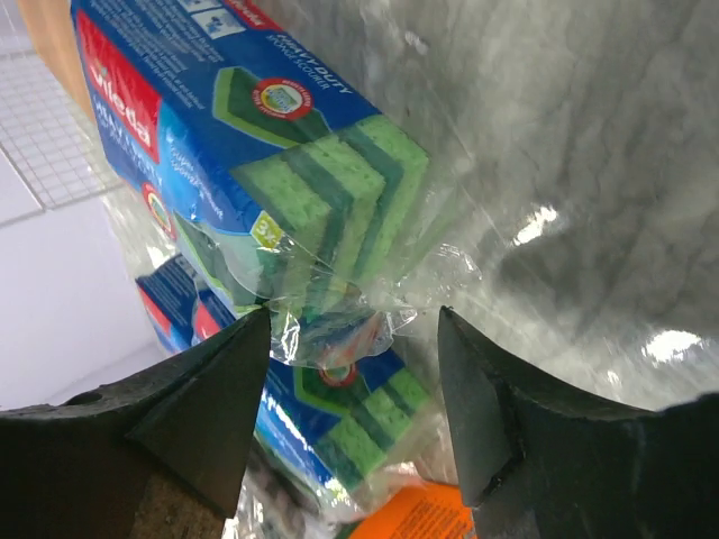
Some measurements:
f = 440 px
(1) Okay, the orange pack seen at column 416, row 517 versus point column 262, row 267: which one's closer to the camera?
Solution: point column 262, row 267
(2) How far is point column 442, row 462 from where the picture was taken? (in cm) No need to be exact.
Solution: about 24 cm
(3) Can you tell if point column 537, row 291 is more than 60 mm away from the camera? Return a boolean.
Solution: true
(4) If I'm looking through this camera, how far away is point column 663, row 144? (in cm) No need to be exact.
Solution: about 10 cm
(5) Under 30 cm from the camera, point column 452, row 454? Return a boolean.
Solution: true
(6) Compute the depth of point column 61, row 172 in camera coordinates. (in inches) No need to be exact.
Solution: about 21 in
